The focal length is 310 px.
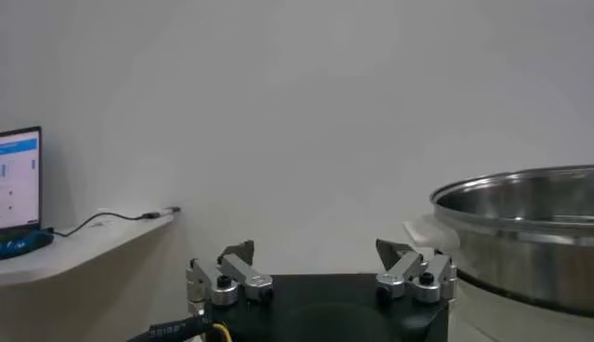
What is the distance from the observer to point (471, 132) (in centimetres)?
66.4

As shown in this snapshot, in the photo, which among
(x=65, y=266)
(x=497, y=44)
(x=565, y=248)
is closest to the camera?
(x=565, y=248)

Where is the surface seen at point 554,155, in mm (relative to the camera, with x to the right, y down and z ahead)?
(553, -39, 654)

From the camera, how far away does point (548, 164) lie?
0.657 m

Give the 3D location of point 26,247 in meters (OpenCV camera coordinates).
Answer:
(-0.467, 0.126, 0.516)

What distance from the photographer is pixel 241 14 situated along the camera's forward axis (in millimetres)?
678

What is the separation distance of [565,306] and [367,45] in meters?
0.577

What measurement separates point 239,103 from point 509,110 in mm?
592

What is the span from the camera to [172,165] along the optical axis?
0.726 m

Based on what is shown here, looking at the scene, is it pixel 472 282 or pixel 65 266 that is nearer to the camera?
pixel 472 282

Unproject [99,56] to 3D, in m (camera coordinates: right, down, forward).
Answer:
(-0.475, -0.278, 0.716)

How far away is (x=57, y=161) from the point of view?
751 mm

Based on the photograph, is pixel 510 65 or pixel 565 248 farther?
pixel 510 65

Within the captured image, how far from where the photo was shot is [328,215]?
2.320 ft

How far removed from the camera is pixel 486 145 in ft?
2.178

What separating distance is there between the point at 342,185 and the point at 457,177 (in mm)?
253

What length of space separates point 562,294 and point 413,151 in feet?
1.528

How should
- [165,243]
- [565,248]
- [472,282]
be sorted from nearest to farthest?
1. [565,248]
2. [472,282]
3. [165,243]

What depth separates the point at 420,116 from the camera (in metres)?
0.669

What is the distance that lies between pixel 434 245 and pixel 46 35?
3.092ft

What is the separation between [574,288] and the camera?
231mm

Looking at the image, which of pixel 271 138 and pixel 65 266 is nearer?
pixel 65 266

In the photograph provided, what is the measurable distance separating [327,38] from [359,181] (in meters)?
0.324
